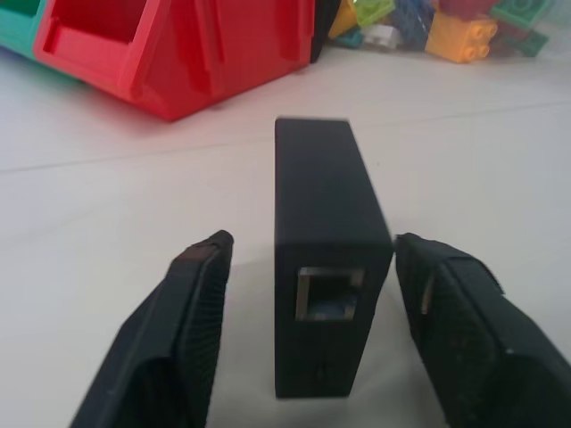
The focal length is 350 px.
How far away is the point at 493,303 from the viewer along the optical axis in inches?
2.53

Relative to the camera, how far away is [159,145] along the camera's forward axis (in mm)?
209

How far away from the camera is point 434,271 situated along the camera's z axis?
77 mm

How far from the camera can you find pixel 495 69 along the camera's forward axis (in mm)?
300

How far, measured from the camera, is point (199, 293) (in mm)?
71

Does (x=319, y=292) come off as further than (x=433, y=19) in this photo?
No

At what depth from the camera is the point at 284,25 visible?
259mm

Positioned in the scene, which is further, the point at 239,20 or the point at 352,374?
the point at 239,20

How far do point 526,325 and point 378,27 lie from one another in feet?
1.014

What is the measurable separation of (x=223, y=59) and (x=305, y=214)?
19.4 cm

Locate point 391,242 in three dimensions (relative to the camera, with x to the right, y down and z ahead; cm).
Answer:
(1.9, 0.5, 6.4)

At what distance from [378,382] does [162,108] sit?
0.196m

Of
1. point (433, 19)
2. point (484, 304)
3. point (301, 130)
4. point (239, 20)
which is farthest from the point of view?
point (433, 19)

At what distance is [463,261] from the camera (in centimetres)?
7.6

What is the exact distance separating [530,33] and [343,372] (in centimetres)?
34.6

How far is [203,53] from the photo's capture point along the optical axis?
214mm

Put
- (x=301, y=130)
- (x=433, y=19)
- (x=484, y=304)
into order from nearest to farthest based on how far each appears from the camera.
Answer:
(x=484, y=304), (x=301, y=130), (x=433, y=19)

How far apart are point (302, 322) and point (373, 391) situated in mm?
34

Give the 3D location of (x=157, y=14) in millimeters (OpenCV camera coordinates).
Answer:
(-68, -106, 184)

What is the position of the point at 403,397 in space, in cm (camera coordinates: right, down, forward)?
(2.9, 4.5, 8.6)

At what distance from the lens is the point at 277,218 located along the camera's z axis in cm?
7.0

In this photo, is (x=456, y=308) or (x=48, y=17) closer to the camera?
(x=456, y=308)

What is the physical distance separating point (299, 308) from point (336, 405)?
3.5cm
